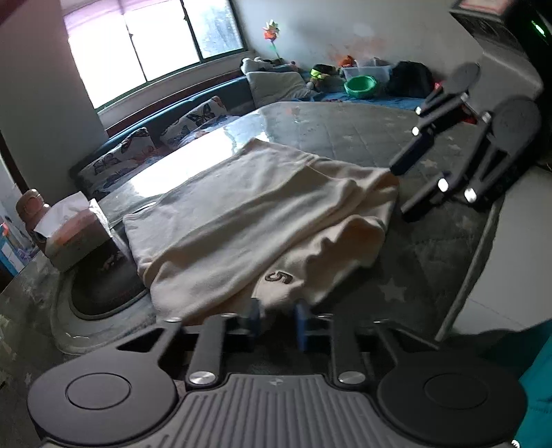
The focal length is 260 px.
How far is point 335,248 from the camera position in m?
0.189

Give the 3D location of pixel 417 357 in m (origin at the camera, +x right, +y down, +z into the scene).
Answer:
(0.041, 0.034, 0.061)

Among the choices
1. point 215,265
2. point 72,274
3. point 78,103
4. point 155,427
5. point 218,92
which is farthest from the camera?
point 218,92

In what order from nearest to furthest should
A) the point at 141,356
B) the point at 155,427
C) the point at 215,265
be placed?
the point at 155,427 → the point at 141,356 → the point at 215,265

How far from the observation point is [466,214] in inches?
7.92

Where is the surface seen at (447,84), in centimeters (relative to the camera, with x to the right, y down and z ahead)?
(15.4, -14.3, 16.0)

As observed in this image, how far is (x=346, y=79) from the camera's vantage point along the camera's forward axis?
5.943ft

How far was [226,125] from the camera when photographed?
0.677 metres

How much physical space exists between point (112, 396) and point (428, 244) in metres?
0.228

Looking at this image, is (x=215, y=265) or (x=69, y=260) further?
(x=69, y=260)

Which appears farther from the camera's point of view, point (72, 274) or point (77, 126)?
point (77, 126)

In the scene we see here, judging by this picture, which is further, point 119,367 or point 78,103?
point 78,103

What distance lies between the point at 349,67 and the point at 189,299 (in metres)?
2.316

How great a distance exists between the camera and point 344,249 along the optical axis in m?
0.190

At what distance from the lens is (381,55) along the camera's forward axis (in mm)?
1649

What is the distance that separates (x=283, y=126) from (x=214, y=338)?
0.526m

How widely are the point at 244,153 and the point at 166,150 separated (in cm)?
160.0

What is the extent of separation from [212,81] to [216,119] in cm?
73.8

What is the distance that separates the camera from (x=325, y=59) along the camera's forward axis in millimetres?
2061

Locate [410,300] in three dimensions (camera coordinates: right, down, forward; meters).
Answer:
(0.095, 0.042, 0.162)

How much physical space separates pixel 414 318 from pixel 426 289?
2.6 cm

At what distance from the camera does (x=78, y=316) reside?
0.796 ft

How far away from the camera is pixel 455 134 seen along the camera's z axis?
0.332 meters
